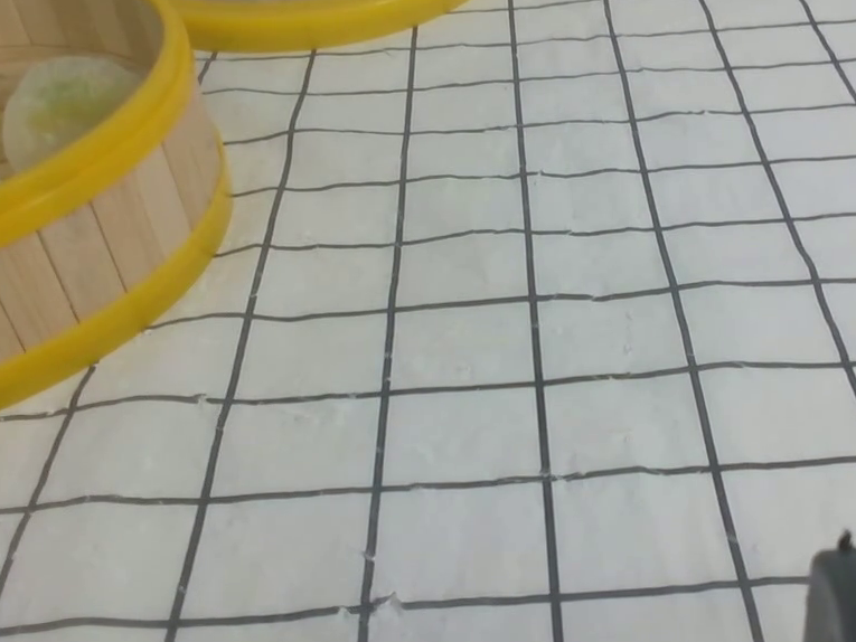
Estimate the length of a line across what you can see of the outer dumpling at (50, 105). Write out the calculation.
True span ≈ 5.0 cm
Opposite edges: (2, 140), (113, 61)
Apparent span = √((113 - 2)² + (140 - 61)²) = 136 px
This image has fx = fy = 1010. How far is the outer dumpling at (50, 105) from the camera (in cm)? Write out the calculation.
Distance from the camera = focal length · true span / apparent span = 1010 · 5.0 / 136 = 37.1 cm
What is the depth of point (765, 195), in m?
0.381
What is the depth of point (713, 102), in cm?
43.3
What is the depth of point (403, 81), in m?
0.459
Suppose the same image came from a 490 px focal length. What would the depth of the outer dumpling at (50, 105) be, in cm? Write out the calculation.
Distance from the camera = focal length · true span / apparent span = 490 · 5.0 / 136 = 18.0 cm
